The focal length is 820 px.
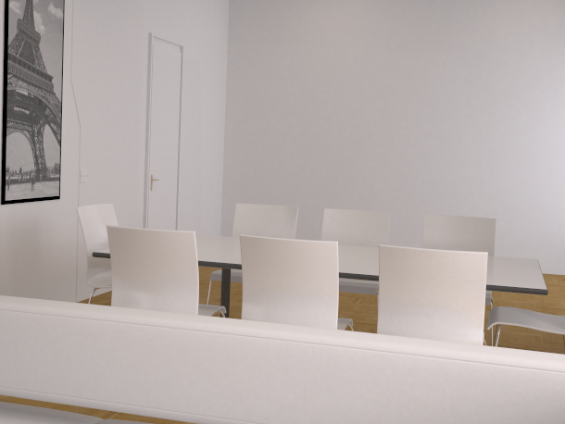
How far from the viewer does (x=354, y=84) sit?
1016 cm

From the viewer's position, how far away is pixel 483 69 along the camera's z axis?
976 centimetres

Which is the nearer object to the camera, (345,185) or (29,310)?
(29,310)

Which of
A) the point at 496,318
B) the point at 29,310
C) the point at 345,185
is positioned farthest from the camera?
the point at 345,185

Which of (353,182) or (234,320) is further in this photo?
(353,182)

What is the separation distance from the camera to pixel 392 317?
380 cm

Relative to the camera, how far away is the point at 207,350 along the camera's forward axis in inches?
86.6

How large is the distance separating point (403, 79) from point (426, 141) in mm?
803

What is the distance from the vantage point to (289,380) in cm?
214

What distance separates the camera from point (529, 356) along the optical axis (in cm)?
205

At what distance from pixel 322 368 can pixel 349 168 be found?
26.9 ft

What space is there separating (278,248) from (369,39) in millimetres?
6741

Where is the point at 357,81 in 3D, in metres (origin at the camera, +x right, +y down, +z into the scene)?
(0.93, -1.61, 10.14)

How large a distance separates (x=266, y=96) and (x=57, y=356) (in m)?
8.38

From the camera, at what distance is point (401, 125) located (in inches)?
395

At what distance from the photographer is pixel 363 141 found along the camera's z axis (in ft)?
33.4

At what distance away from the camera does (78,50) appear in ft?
21.4

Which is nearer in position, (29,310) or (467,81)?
(29,310)

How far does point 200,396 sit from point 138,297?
1.99 m

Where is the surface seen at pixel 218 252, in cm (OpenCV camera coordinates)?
(-38, 24, 479)

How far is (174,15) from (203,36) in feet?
2.94

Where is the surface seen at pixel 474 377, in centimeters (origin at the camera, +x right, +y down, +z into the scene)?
(47, 40, 203)

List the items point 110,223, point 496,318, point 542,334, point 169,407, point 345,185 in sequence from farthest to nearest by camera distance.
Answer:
point 345,185
point 542,334
point 110,223
point 496,318
point 169,407
